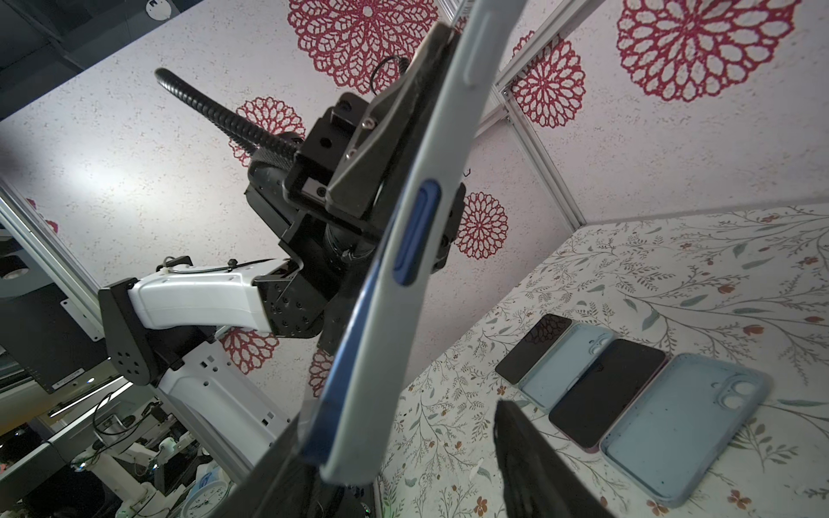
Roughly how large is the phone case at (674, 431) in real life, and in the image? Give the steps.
Physical span ≈ 15.4 cm
Edge pixels: (634, 482), (731, 363)
Apparent span = √((731 − 634)² + (482 − 363)²) = 154 px
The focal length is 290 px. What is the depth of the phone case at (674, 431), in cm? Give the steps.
Distance = focal length × physical span / apparent span = 290 × 15.4 / 154 = 29.0 cm
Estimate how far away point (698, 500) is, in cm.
23.6
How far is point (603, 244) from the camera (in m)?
0.64
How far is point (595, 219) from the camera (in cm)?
78.8
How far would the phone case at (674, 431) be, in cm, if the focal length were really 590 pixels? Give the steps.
Distance = focal length × physical span / apparent span = 590 × 15.4 / 154 = 59.0 cm
